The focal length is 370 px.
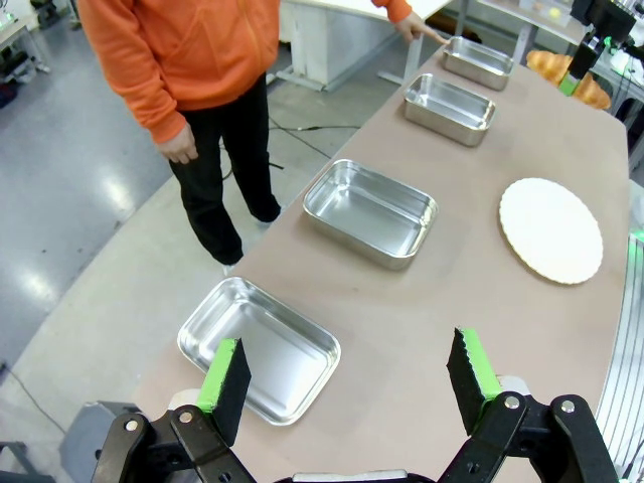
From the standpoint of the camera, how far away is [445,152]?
664mm

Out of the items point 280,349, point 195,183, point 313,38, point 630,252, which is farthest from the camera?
point 313,38

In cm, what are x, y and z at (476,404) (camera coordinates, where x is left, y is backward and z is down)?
(-4.8, -10.0, 4.9)

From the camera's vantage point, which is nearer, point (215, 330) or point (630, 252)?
point (215, 330)

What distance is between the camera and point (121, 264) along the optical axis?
62.72 inches

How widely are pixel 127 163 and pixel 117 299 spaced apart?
2.929ft

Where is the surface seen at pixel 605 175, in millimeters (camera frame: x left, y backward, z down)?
(-650, -646, -163)

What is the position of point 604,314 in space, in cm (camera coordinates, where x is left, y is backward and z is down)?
(-47.9, -48.1, 11.5)

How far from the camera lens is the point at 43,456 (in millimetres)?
1083

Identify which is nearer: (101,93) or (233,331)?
(233,331)

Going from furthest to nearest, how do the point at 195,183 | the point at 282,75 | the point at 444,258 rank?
the point at 282,75
the point at 195,183
the point at 444,258

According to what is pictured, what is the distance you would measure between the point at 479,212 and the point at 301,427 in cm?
44.5

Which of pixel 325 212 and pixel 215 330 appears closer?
pixel 215 330

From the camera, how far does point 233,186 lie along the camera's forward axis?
1.784 meters

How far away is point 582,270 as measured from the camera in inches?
20.10

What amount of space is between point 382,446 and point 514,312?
0.905 feet

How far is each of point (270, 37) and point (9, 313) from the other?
190.2cm

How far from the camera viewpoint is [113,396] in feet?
4.161

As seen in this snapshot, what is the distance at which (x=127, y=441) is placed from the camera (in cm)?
7.7

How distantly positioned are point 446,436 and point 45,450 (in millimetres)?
1694

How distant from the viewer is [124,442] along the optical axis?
0.077 m

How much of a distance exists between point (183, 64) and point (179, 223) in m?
1.158

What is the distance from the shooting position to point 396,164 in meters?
0.645
